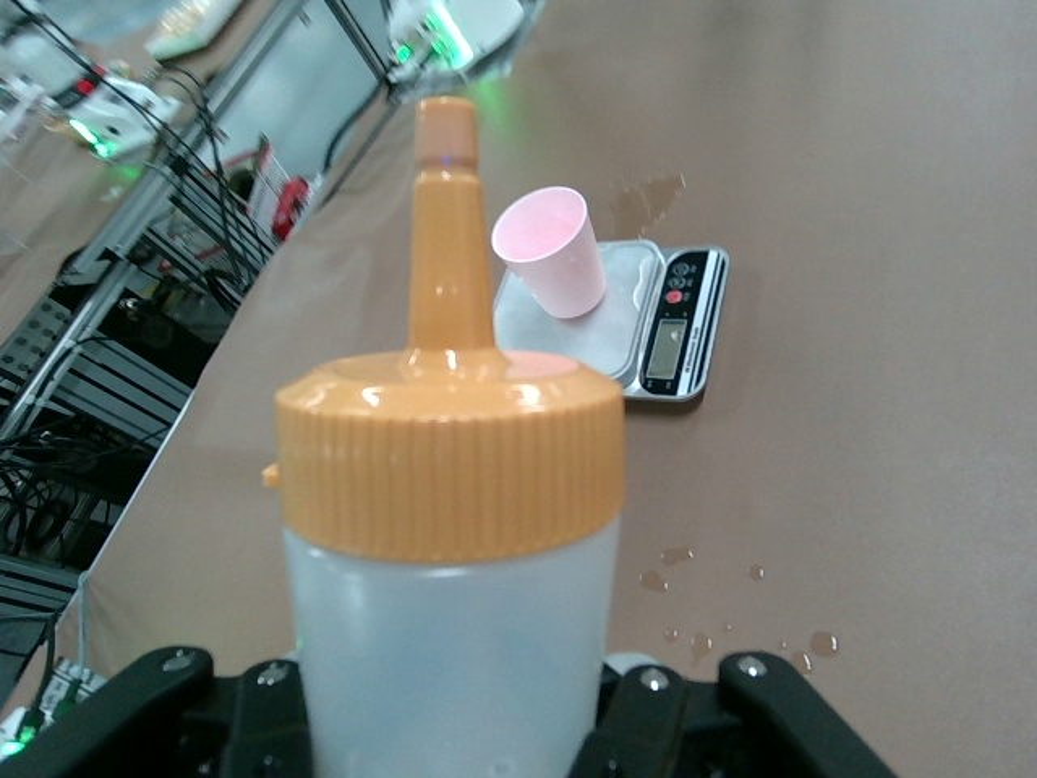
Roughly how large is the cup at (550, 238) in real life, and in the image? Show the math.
True size: about 10.4 cm
Edge pixels: (517, 199), (602, 299)
Apparent size = sqrt((602 - 517)^2 + (299 - 199)^2) = 131 px
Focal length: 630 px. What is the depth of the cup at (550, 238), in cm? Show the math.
Distance = focal length * true size / apparent size = 630 * 10.4 / 131 = 50.0 cm
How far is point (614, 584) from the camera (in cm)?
43.0
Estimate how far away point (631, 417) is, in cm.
49.3
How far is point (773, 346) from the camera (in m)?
0.474
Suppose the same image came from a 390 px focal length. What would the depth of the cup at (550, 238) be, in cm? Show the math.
Distance = focal length * true size / apparent size = 390 * 10.4 / 131 = 31.0 cm
